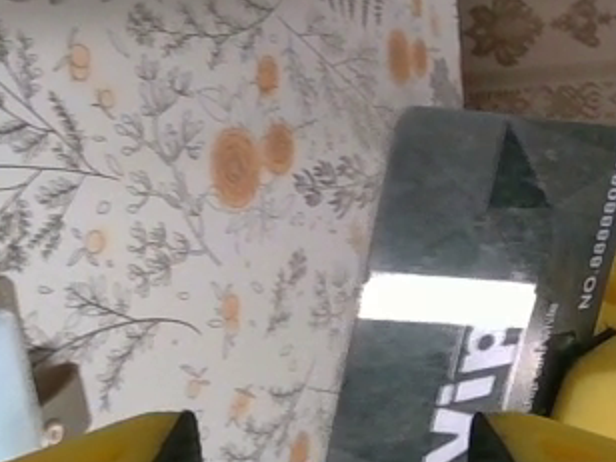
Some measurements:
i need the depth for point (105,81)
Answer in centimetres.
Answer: 29.6 centimeters from the camera.
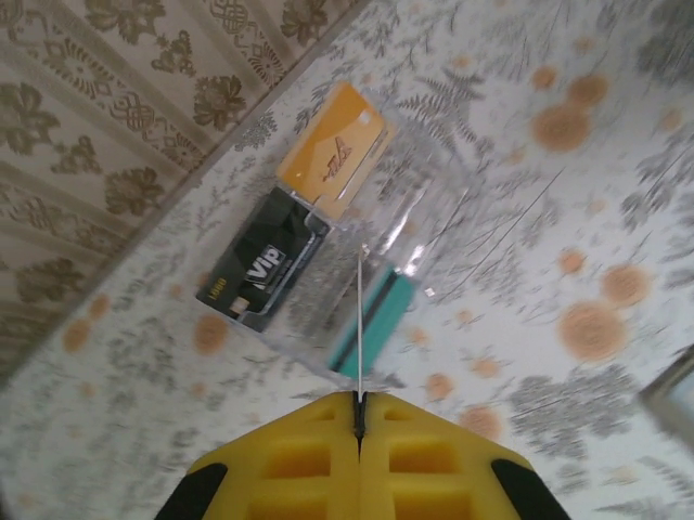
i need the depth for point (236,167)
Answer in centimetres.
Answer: 46.7 centimeters from the camera.
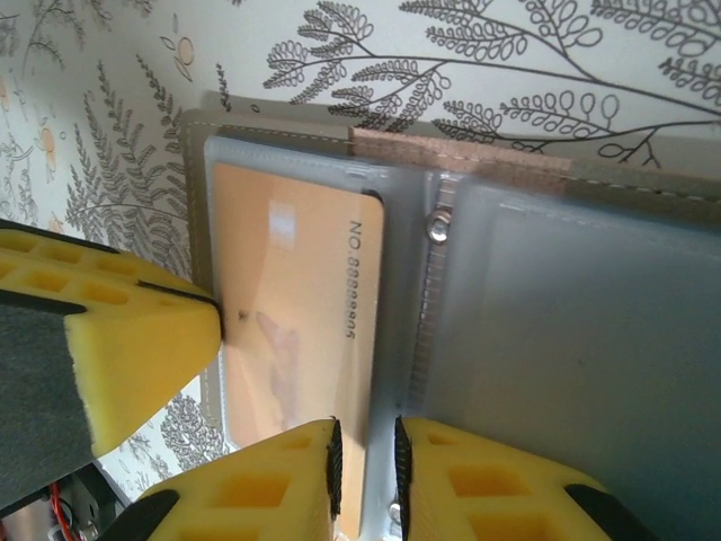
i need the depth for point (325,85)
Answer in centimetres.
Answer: 9.7 centimeters from the camera.
